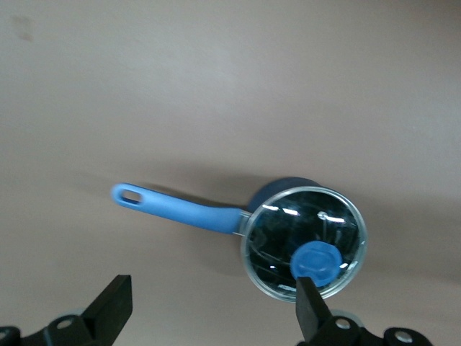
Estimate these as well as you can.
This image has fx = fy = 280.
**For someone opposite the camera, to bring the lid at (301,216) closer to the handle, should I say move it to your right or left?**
Right

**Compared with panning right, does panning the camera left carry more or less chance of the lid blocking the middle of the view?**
Less

